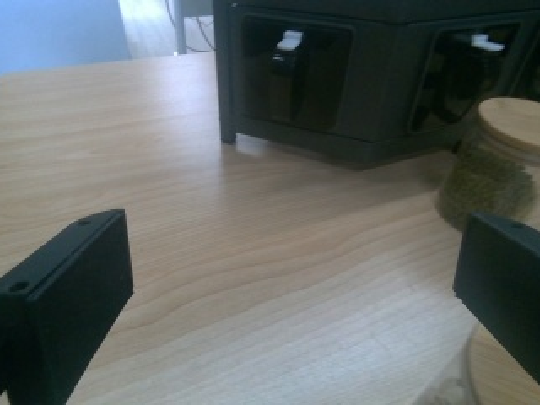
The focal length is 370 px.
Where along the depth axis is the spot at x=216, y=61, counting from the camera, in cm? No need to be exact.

30 cm

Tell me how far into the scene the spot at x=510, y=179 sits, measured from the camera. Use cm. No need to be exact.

24 cm

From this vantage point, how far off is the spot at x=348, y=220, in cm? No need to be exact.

29 cm

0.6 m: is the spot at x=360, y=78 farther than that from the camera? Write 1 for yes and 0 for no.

0

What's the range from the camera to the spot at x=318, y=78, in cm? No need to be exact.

28 cm

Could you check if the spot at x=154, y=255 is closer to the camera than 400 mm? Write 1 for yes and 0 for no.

1

